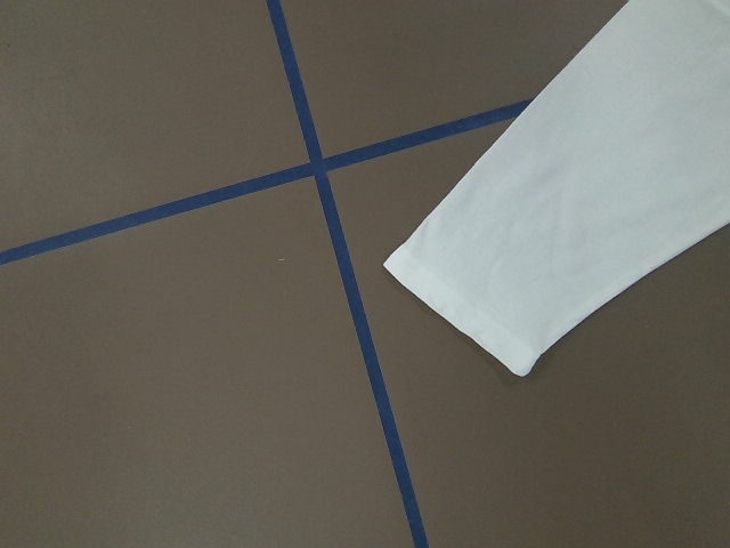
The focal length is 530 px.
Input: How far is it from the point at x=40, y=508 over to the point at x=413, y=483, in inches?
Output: About 11.6 in.
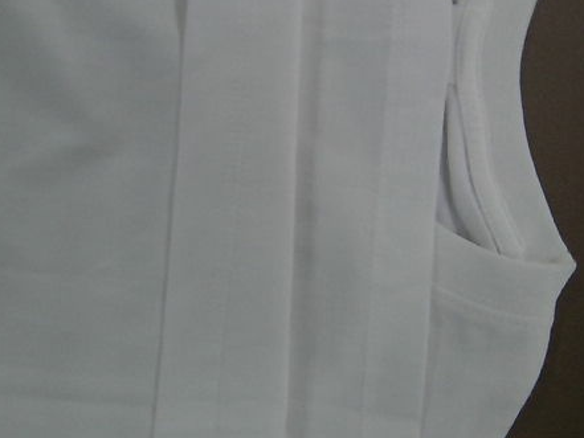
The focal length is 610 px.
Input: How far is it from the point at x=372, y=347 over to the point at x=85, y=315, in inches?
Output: About 4.1 in.
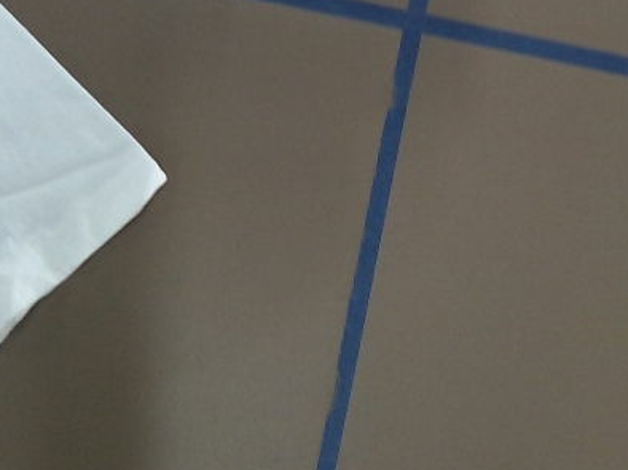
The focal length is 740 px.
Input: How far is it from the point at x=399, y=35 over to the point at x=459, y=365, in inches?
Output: About 6.8 in.
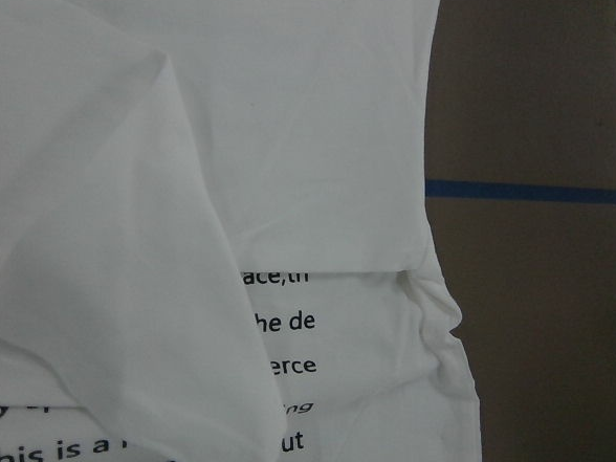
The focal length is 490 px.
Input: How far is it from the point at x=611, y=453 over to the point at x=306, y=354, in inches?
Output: About 9.4 in.
